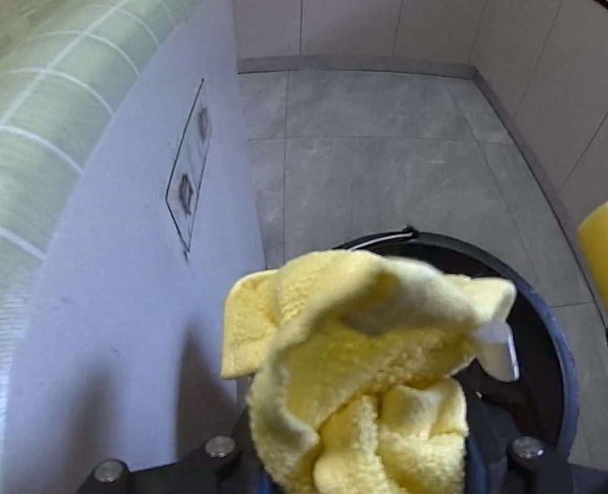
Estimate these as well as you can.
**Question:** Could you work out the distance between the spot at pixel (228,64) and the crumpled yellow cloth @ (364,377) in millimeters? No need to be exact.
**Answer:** 540

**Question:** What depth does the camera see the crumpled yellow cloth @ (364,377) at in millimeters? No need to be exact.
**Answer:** 82

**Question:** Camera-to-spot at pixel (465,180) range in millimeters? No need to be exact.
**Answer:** 1320

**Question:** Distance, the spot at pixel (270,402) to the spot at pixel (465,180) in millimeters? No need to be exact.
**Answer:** 1410

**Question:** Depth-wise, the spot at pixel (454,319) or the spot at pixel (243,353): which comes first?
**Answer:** spot at pixel (454,319)

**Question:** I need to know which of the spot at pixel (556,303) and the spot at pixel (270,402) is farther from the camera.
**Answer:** spot at pixel (556,303)

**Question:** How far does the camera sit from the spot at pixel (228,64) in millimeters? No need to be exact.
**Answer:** 513

